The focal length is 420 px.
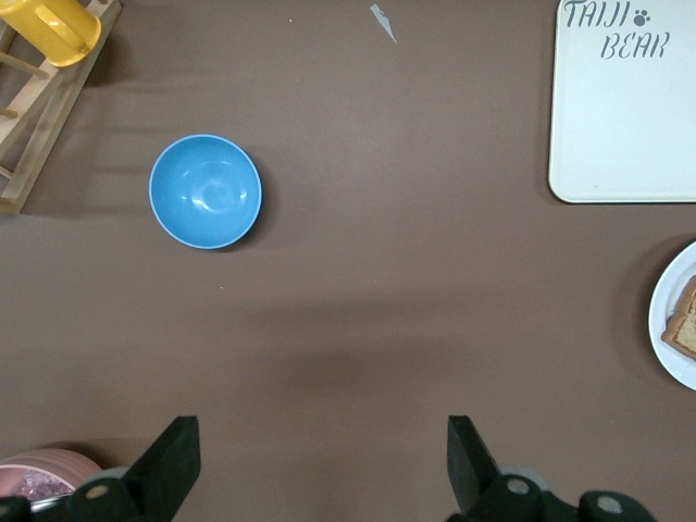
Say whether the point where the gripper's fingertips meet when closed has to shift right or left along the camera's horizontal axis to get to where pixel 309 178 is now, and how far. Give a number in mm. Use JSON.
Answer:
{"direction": "left", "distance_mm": 44}

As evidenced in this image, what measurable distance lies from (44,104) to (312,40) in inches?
13.35

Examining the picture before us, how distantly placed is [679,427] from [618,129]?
0.416 meters

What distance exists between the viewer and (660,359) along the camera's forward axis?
544 millimetres

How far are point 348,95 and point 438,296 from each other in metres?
0.282

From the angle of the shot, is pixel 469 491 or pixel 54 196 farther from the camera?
pixel 54 196

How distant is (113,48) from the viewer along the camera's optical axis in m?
0.522

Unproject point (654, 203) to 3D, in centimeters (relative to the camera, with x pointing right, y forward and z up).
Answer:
(39.3, 54.2, 8.0)

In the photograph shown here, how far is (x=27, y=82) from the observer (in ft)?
1.734

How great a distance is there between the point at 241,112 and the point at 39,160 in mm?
263

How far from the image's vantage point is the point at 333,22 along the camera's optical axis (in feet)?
1.694

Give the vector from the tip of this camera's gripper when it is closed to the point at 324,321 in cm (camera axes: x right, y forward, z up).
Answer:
(-2.5, 39.8, -1.2)

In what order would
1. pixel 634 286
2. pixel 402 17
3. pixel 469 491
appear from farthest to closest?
pixel 634 286, pixel 402 17, pixel 469 491

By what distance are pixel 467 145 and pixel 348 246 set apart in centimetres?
19.8

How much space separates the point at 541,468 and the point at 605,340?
0.199 metres

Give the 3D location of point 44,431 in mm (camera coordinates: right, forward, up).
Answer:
(-431, 585, -232)

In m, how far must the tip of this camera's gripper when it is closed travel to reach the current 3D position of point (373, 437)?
0.454

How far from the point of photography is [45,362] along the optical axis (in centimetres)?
57.3

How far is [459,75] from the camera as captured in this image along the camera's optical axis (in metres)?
0.523

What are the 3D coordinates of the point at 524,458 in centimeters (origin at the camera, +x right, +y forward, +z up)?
(24.2, 58.3, -26.9)

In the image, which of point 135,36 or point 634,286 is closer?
point 135,36

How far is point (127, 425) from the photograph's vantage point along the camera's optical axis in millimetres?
582

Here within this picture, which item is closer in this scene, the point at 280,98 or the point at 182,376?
the point at 280,98

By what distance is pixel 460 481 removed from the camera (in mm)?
130

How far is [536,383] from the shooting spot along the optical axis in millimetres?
571

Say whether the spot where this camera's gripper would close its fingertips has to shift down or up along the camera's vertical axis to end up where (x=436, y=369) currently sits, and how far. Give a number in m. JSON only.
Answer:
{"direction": "down", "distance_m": 0.077}

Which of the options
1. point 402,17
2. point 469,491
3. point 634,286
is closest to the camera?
point 469,491
